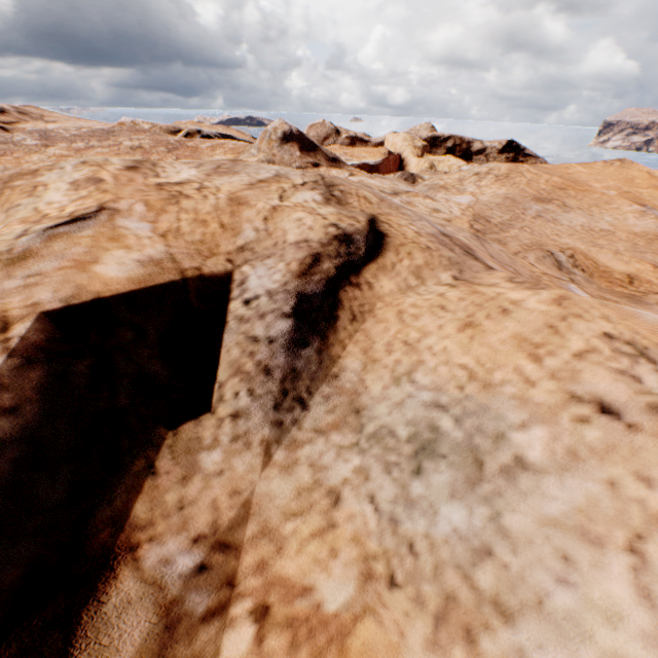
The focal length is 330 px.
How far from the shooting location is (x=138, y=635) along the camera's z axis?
235cm

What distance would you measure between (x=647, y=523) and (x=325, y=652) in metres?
2.62

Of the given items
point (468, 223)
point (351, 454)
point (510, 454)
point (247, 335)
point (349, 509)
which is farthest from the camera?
point (468, 223)

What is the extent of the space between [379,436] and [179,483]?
2.13m

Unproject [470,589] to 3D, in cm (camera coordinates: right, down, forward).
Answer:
(112, 206, 261)

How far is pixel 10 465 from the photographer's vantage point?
2518 mm

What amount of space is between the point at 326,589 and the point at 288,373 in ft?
6.97

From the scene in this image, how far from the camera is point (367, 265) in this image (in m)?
5.13

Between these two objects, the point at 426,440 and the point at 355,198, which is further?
the point at 355,198

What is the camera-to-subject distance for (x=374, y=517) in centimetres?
322

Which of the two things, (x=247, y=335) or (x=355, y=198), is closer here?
(x=247, y=335)

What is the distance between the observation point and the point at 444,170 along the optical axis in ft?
140

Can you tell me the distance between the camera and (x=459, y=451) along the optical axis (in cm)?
331

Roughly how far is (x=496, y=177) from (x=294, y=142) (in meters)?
12.8

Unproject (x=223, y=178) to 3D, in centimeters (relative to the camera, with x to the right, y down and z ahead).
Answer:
(-215, -308, 672)

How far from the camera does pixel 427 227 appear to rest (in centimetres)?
616

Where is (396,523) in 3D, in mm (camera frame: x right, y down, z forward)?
(636, 1841, 3109)

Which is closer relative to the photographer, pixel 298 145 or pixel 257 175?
pixel 257 175

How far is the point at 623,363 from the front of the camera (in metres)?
3.29

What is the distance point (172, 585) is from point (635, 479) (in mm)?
3805

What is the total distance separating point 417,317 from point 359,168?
3448cm

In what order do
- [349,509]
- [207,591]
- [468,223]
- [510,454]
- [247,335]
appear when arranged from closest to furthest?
[207,591]
[510,454]
[349,509]
[247,335]
[468,223]

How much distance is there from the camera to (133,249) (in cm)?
443
